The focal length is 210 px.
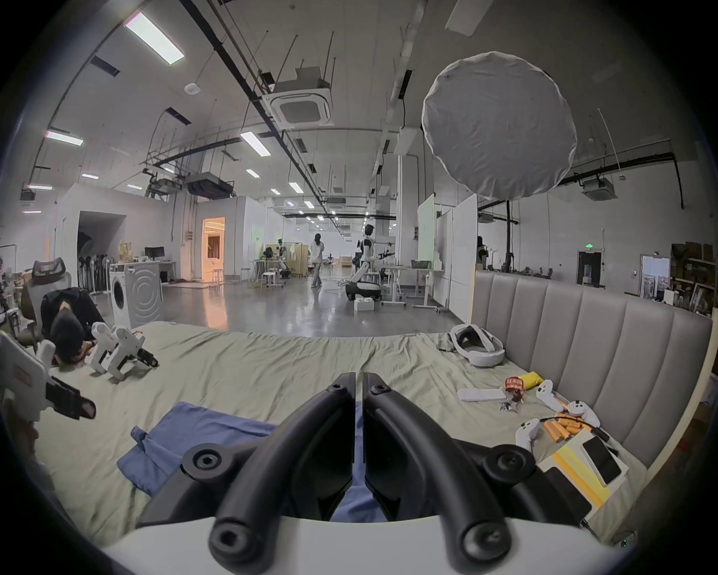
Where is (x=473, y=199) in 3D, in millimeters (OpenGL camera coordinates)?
(1472, 1134, -2319)

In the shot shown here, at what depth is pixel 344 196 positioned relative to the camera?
294.66 inches

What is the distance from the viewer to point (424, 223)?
13.767 ft

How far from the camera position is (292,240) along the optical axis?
714.1cm

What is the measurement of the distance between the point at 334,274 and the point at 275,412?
20.652 ft

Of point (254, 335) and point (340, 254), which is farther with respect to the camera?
point (340, 254)

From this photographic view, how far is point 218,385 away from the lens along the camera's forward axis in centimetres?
51.3

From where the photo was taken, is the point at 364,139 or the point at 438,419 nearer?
the point at 438,419

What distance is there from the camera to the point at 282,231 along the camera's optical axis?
7.123 m

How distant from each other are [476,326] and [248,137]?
4973 millimetres

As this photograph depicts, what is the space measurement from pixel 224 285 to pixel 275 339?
19.361 feet

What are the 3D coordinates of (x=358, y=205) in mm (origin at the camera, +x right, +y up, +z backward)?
(-5, 3001, -7365)

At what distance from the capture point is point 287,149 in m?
4.336

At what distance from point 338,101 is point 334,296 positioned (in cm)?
481.3

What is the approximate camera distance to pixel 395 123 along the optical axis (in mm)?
4079

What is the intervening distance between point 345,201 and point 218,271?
503.0 cm

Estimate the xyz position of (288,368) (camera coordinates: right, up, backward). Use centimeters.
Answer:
(-24.7, -28.0, -68.6)

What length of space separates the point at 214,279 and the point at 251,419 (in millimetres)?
7332

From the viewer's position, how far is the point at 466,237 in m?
2.673

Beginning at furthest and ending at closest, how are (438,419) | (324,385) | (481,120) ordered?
(481,120)
(324,385)
(438,419)

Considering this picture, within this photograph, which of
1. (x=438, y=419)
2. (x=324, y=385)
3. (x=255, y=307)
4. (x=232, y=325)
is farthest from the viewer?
(x=255, y=307)

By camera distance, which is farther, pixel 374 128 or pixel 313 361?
pixel 374 128

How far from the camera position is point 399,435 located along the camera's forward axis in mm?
61
